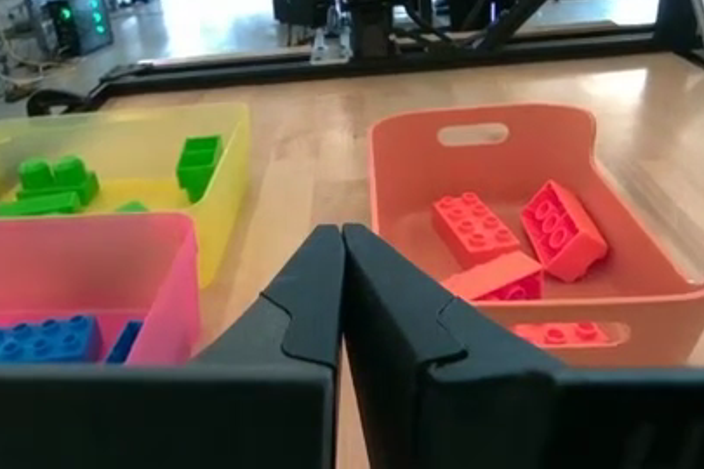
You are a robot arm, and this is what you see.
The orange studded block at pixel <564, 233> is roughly 35 mm across.
